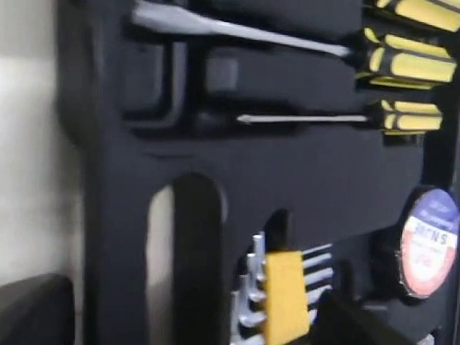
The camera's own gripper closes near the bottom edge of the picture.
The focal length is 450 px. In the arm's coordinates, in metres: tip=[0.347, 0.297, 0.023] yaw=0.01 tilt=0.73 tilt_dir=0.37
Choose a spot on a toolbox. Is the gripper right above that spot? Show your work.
Toolbox: pixel (112, 277)
Spot straight below the gripper: (141, 307)
Gap right in the image ≈ -0.022 m
Gap up in the image ≈ 0.017 m
Image right, in the arm's axes = (cos(yaw), sin(yaw)) = (cos(0.01), sin(0.01)) = (1.000, 0.010)
Image up, in the arm's axes = (-sin(yaw), cos(yaw)) = (-0.010, 1.000)
Move = gap right × image right + gap up × image up = -0.022 × (1.000, 0.010) + 0.017 × (-0.010, 1.000) = (-0.022, 0.017) m
New position = tip + move = (0.347, 0.297) + (-0.022, 0.017) = (0.325, 0.314) m
Length of the move = √((-0.022)² + 0.017²) = 0.028 m
Lined up (within 0.02 m)? 0.028 ≥ 0.02, so no
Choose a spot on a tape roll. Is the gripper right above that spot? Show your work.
Tape roll: pixel (430, 241)
Spot straight below the gripper: (141, 307)
Gap right in the image ≈ 0.144 m
Gap up in the image ≈ 0.009 m
Image right, in the arm's axes = (cos(yaw), sin(yaw)) = (cos(0.01), sin(0.01)) = (1.000, 0.010)
Image up, in the arm's axes = (-sin(yaw), cos(yaw)) = (-0.010, 1.000)
Move = gap right × image right + gap up × image up = 0.144 × (1.000, 0.010) + 0.009 × (-0.010, 1.000) = (0.144, 0.010) m
New position = tip + move = (0.347, 0.297) + (0.144, 0.010) = (0.491, 0.307) m
Length of the move = √(0.144² + 0.010²) = 0.144 m
Lined up (within 0.02 m)? 0.144 ≥ 0.02, so no
